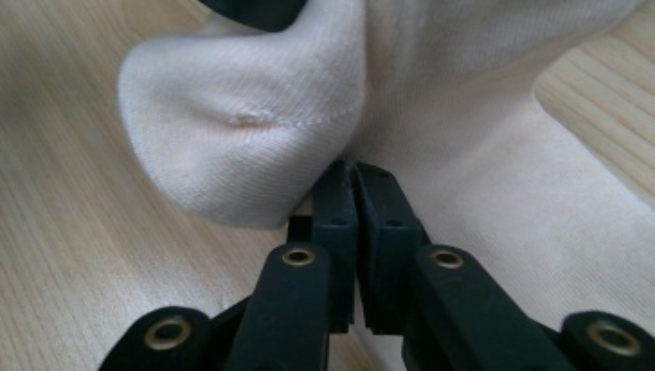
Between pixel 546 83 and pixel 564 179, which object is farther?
pixel 546 83

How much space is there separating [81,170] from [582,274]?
0.147 meters

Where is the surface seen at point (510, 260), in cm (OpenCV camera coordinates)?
(4.3, 1.8, 9.3)

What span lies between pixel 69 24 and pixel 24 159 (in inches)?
2.56

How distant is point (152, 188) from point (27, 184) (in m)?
0.044

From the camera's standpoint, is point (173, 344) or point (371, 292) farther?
point (371, 292)

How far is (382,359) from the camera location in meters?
0.097

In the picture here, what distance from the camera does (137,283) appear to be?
11.0 cm

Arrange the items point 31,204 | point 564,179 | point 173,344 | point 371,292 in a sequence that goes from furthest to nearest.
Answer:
point 31,204
point 564,179
point 371,292
point 173,344

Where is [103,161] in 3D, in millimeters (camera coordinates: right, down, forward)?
(-75, -8, 129)

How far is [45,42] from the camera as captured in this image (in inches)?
6.11

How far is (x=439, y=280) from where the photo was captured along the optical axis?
2.47 inches

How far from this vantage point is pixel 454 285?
0.202ft

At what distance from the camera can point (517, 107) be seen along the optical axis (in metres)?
0.106

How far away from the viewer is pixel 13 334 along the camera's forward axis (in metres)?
0.105

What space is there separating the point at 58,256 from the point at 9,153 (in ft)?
0.156

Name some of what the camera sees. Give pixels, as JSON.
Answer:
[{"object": "sock", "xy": [243, 121]}]

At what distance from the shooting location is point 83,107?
13.9 centimetres
